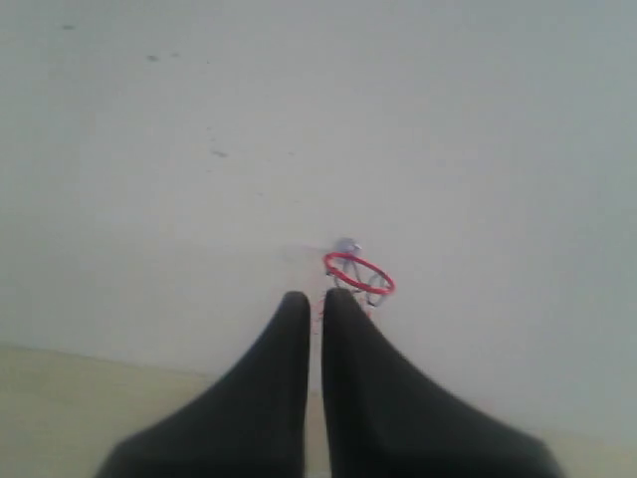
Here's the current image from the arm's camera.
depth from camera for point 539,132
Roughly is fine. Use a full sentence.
Point 539,132 is at a depth of 0.71 m.
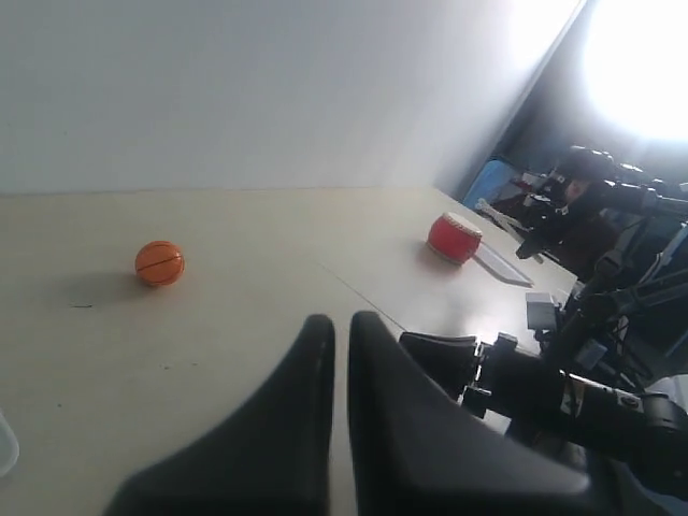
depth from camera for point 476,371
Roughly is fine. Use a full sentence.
Point 476,371 is at a depth of 0.46 m.
